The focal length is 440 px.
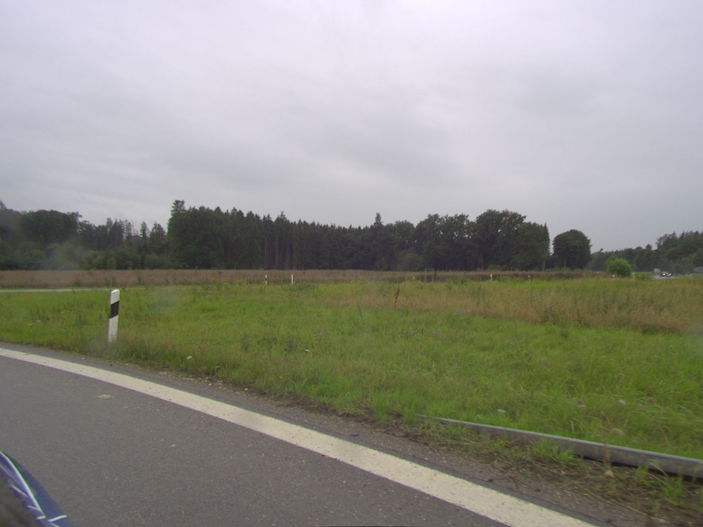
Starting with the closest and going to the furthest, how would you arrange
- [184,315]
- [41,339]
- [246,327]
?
[41,339] → [246,327] → [184,315]

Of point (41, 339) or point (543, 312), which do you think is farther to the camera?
point (543, 312)

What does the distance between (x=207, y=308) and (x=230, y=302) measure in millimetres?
2488

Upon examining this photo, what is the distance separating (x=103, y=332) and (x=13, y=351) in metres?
1.90

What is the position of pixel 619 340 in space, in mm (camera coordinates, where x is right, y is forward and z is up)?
(4713, 7518, -1317)

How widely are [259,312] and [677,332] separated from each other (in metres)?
9.82

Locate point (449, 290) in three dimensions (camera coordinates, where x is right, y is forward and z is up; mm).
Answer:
(4519, 20055, -1245)

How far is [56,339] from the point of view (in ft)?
27.4

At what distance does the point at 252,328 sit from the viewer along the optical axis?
32.7 ft

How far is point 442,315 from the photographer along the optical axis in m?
10.9

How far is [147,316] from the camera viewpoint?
12030 mm

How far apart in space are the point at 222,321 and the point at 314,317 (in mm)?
2409

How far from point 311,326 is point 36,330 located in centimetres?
637

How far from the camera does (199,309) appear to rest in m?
13.5

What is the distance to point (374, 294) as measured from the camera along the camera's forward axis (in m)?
16.2

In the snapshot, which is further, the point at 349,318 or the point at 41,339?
the point at 349,318

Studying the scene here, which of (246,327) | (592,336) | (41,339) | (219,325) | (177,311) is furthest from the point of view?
(177,311)

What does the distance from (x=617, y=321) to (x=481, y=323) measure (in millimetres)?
2918

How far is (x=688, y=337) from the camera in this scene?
7.85 m

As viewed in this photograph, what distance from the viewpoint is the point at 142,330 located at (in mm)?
10734

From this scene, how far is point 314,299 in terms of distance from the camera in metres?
15.2

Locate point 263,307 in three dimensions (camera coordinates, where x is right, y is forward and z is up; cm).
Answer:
(-253, 1281, -125)

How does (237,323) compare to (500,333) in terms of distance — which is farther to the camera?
(237,323)
